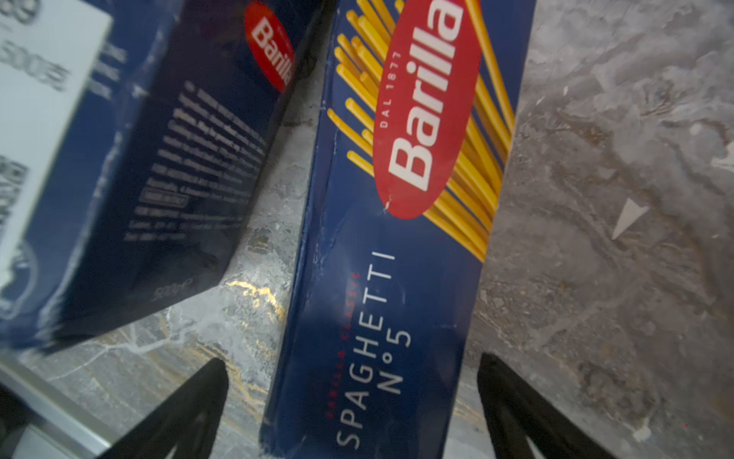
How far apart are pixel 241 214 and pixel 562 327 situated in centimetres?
15.7

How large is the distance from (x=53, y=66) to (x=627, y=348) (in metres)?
0.22

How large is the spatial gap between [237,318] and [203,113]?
0.314 feet

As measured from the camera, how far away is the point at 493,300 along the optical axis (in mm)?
122

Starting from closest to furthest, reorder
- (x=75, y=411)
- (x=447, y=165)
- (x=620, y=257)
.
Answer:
(x=447, y=165), (x=620, y=257), (x=75, y=411)

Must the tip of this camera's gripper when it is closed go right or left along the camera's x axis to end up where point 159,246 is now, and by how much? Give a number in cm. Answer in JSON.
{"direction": "left", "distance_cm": 5.7}

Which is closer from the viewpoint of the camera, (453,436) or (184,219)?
(184,219)

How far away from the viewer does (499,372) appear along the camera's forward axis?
8.3 centimetres

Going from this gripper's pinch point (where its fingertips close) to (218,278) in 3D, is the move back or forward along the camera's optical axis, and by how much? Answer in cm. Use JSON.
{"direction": "forward", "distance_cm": 3.2}

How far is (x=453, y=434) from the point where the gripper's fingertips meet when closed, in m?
0.07

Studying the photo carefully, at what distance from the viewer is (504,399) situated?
0.08m

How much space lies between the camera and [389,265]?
7.7 centimetres

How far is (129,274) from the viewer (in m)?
0.07

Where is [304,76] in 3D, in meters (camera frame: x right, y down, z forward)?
(-0.022, -0.069, 0.127)

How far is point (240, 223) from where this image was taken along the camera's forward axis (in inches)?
4.76

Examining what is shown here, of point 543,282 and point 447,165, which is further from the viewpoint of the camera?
point 543,282

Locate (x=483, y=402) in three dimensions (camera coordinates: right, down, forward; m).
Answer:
(0.049, 0.061, 0.093)

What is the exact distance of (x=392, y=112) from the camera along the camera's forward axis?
80 millimetres

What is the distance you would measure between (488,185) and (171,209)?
0.10m

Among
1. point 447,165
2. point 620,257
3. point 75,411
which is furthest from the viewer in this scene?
point 75,411

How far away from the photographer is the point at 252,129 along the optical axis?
95 millimetres

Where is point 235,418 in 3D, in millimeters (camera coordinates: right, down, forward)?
(-58, 93, 132)

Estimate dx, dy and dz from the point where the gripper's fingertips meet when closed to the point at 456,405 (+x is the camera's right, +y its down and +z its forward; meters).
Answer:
(0.053, 0.031, 0.029)

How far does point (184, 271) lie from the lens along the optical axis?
9.6cm

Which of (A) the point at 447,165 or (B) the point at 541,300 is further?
(B) the point at 541,300

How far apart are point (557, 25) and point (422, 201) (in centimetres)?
11.7

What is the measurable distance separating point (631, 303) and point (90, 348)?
0.890 ft
